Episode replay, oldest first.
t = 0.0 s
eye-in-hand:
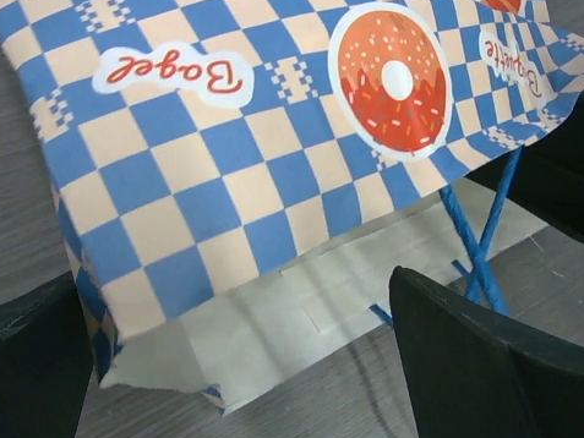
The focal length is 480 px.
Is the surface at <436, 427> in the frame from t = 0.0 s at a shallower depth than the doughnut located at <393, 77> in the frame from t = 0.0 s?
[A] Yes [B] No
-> [A]
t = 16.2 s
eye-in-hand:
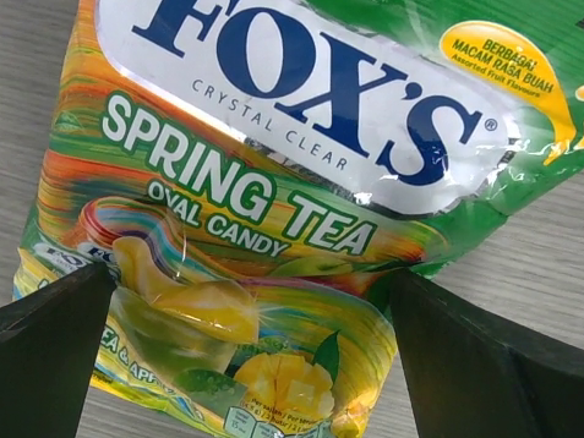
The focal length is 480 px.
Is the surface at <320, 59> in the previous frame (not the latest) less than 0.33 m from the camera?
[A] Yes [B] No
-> [A]
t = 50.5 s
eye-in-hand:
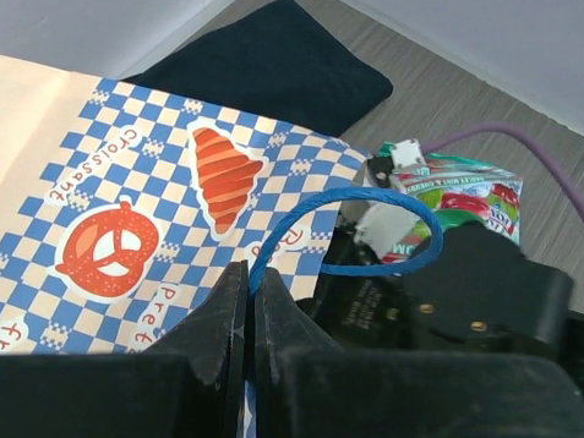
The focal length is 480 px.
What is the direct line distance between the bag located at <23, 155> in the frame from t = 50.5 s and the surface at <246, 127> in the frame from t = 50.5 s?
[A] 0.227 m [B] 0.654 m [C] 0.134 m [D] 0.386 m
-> [C]
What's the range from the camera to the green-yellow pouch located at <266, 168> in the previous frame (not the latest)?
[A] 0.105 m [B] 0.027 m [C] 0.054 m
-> [A]
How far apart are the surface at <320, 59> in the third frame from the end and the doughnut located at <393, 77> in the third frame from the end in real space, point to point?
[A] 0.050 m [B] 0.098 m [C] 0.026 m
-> [C]
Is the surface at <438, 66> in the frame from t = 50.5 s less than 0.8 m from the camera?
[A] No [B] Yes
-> [B]
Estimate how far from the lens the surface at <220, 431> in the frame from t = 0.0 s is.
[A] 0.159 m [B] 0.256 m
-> [B]
